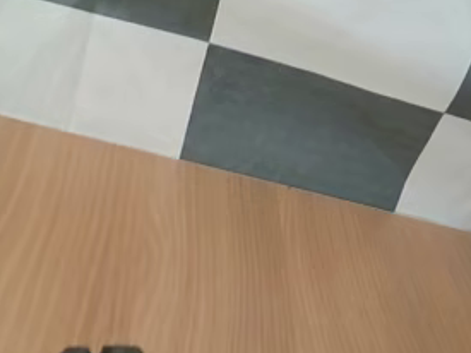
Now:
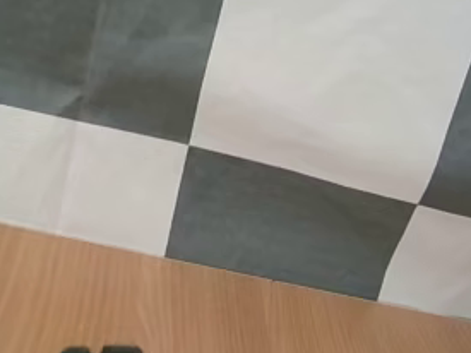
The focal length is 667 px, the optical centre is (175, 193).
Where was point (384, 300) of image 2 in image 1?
[401, 211]
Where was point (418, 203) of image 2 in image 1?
[445, 111]
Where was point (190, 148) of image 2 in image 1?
[211, 46]
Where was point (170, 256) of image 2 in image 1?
[185, 158]
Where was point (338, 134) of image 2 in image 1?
[366, 35]
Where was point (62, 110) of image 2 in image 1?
[77, 1]
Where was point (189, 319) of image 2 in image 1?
[203, 221]
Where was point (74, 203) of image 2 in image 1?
[88, 100]
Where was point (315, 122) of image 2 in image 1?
[344, 21]
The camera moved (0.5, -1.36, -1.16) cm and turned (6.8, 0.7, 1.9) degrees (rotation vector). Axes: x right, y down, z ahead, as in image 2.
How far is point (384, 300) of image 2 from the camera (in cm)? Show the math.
Match in image 1: (401, 211)
Lens distortion: small
Without the rotation = (401, 211) rotated by (-6.8, -0.7, -1.9) degrees = (396, 283)
Disparity in y = 283 - 300 = -17 px
Pixels from centre = 283 - 193 = 90 px
Depth = (focal length × move down - pixels from centre × move ahead) / disparity = (667 × (-1.36) - 90 × (-1.16)) / (-17) = (-907.12 - (-104.4)) / (-17) = -802.72 / (-17) = 47.2 cm
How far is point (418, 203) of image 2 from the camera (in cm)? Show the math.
Match in image 1: (445, 111)
Lens distortion: small
Without the rotation = (445, 111) rotated by (-6.8, -0.7, -1.9) degrees = (432, 182)
Disparity in y = 182 - 203 = -21 px
Pixels from centre = 182 - 193 = -11 px
Depth = (focal length × move down - pixels from centre × move ahead) / disparity = (667 × (-1.36) - (-11) × (-1.16)) / (-21) = (-907.12 - 12.76) / (-21) = -919.88 / (-21) = 43.8 cm
